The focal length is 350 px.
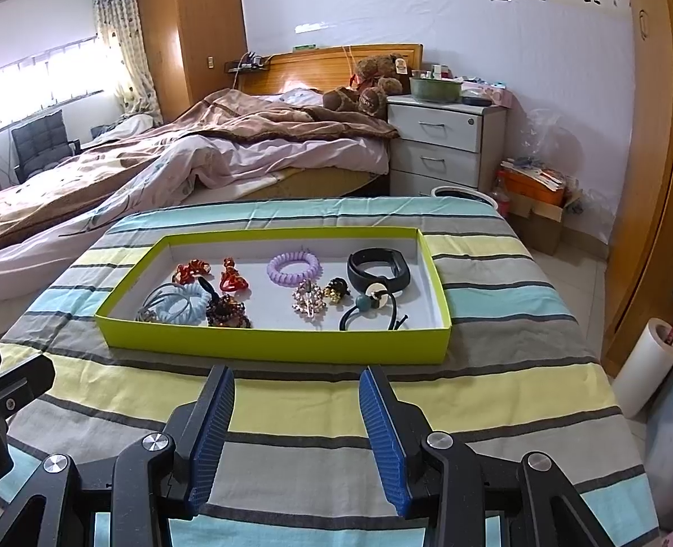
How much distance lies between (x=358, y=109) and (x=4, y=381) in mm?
1568

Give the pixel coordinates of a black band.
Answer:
[379, 265]

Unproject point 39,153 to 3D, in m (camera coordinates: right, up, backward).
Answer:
(-2.168, 0.945, -1.768)

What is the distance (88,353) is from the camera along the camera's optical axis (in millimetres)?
241

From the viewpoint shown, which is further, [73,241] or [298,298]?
[73,241]

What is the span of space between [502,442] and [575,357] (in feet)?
0.359

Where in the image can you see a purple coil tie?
[294,268]

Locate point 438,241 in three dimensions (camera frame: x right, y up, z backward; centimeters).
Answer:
(11.6, 3.7, -38.1)

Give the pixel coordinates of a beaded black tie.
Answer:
(373, 307)

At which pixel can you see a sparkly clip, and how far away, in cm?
[309,299], 29.4 cm

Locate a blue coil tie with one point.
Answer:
(179,307)

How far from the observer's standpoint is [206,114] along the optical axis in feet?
6.226

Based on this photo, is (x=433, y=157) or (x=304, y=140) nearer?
(x=304, y=140)

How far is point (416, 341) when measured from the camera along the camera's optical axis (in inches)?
8.79

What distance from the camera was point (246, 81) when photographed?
87.23 inches

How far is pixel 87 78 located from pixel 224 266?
118.55 inches

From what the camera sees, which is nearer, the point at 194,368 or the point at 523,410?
the point at 523,410

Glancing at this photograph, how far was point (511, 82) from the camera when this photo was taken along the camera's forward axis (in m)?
1.273

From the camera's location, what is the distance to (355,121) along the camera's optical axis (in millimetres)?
1351

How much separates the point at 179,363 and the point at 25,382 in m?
0.141

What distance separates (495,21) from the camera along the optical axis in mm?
1171

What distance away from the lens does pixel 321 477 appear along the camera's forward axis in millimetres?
168

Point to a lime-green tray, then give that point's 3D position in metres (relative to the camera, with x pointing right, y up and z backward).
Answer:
(275,347), at (-0.042, -0.051, -0.232)
